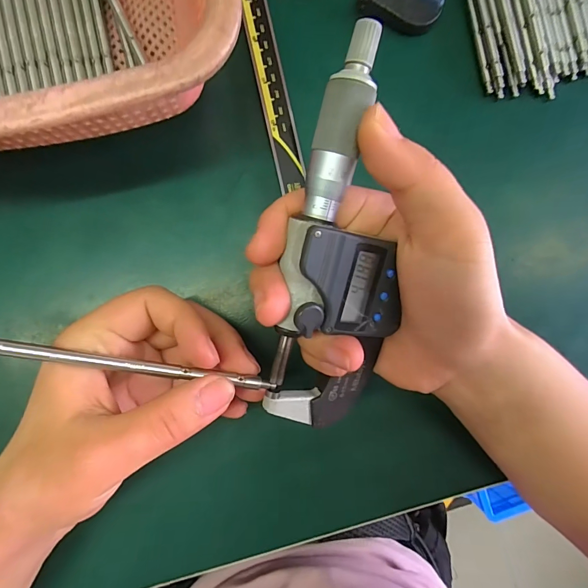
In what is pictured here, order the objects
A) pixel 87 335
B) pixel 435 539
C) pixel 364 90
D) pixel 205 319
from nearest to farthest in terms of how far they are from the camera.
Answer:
pixel 364 90
pixel 87 335
pixel 205 319
pixel 435 539

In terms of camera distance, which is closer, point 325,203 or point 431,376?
point 325,203

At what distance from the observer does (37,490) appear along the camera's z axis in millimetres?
129

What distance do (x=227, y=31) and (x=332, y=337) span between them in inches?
5.06

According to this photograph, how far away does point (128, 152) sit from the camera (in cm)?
21.2

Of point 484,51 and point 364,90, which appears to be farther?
point 484,51

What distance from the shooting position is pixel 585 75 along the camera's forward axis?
0.232 metres

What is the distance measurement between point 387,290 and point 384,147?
2.26 inches

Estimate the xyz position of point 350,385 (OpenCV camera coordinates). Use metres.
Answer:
(0.027, 0.044, 0.176)

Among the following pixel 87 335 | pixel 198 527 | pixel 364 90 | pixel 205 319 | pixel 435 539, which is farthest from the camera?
pixel 435 539

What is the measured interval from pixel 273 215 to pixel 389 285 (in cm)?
5.5

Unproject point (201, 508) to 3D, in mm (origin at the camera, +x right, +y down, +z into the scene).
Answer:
(-53, 123, 211)

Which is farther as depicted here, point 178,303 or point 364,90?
point 178,303

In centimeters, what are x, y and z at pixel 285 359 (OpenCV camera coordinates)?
(-0.4, 2.8, 15.8)

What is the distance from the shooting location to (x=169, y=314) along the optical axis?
0.155 meters

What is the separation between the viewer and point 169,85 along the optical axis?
143 millimetres

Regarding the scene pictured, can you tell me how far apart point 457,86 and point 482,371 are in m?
0.184

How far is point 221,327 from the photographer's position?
16.9 centimetres

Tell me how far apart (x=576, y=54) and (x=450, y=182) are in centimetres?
18.6

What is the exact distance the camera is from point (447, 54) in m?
0.230

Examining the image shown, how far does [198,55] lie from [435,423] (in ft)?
0.724

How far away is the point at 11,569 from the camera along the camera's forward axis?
0.148m

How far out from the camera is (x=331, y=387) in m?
0.171
